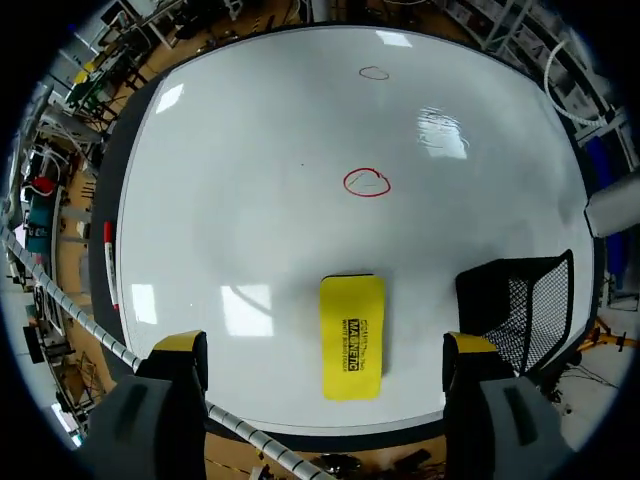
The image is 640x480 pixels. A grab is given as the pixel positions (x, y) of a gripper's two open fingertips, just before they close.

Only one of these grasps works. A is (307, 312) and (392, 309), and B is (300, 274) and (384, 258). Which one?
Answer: A

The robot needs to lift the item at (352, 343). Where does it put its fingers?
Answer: [[310, 337], [390, 335]]

